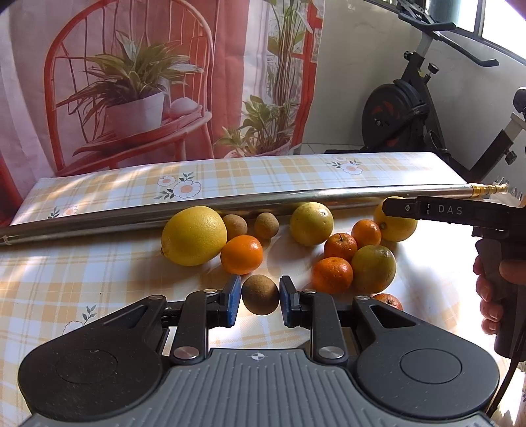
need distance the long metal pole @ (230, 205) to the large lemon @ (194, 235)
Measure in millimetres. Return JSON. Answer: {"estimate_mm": 67}
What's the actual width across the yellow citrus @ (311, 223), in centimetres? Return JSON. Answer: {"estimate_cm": 4.8}
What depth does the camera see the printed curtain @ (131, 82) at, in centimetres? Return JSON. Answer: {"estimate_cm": 40.1}
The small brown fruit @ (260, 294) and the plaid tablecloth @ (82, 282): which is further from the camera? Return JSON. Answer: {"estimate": "plaid tablecloth"}
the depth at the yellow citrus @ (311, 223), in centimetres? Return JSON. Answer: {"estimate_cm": 24.5}
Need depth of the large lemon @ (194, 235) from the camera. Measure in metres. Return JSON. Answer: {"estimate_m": 0.209}
